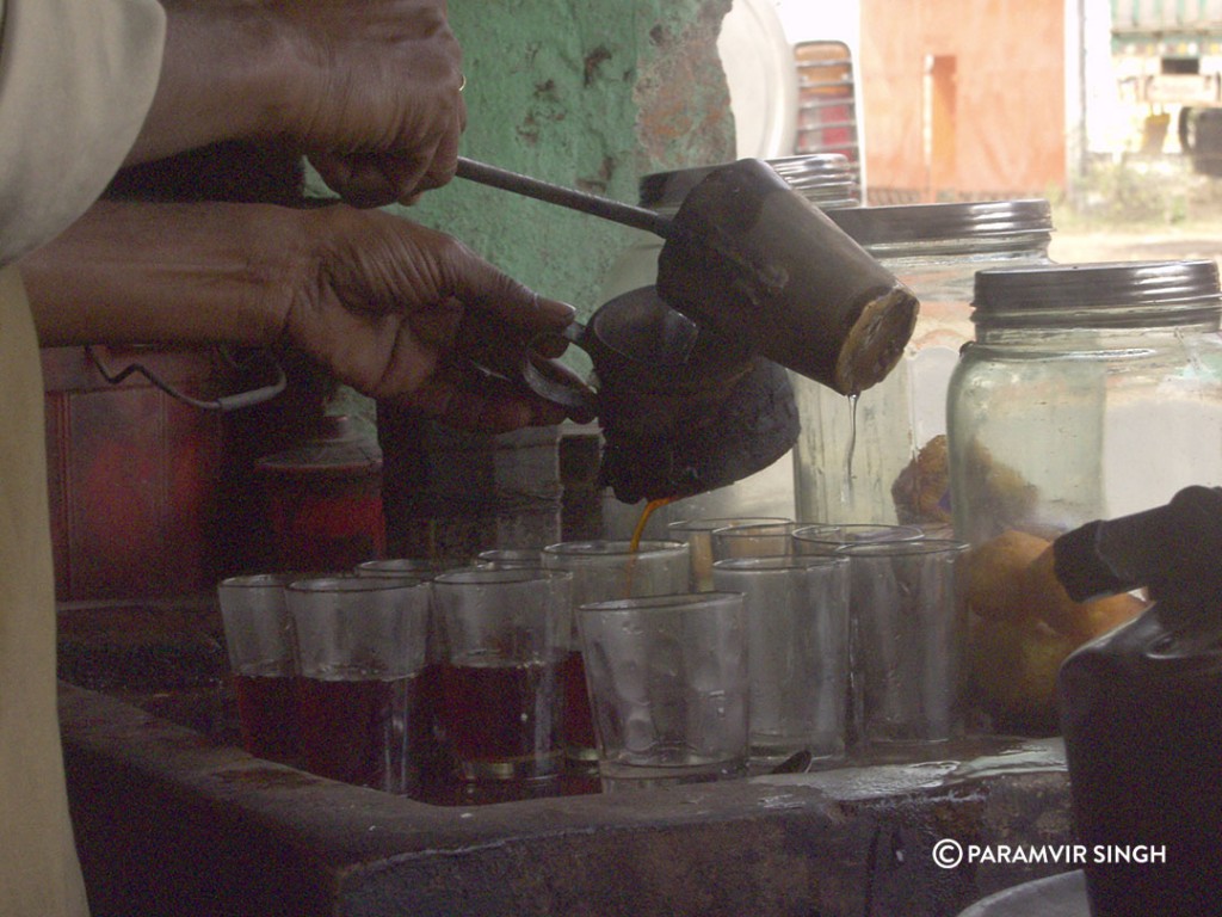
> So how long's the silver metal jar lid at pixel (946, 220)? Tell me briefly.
About 12 cm.
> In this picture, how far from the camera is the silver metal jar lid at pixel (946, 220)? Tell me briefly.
Close to 135 cm.
